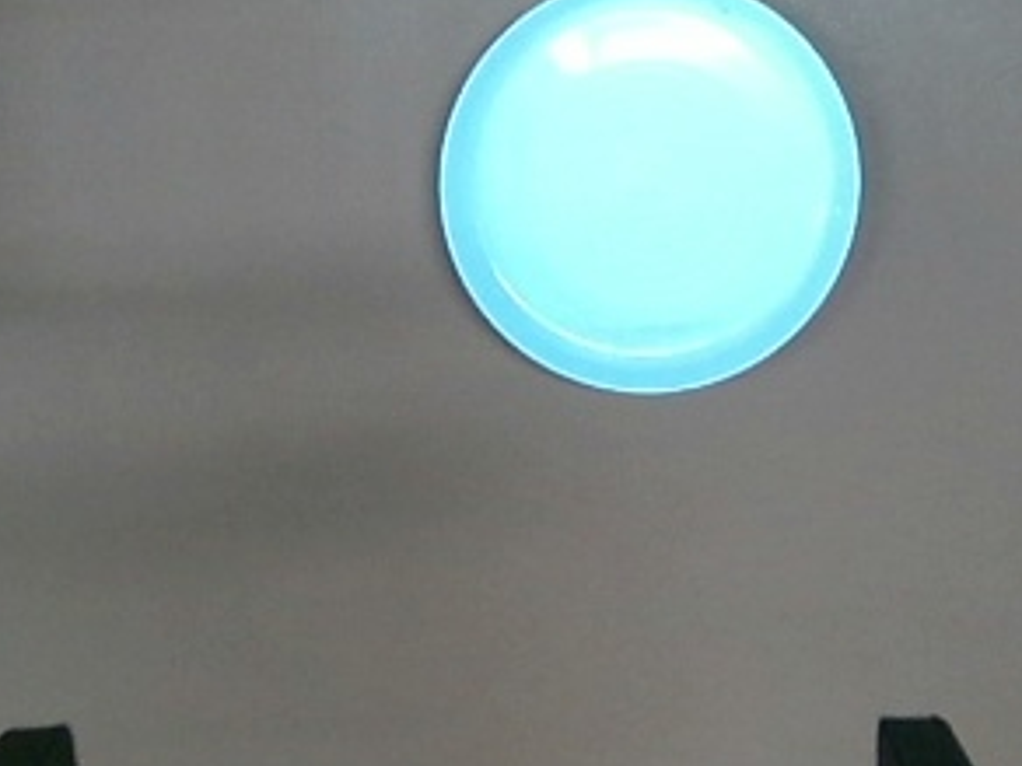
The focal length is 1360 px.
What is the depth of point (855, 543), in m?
0.633
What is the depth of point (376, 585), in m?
0.630
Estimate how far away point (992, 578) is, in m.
0.636
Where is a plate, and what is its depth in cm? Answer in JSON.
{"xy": [649, 176], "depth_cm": 60.7}
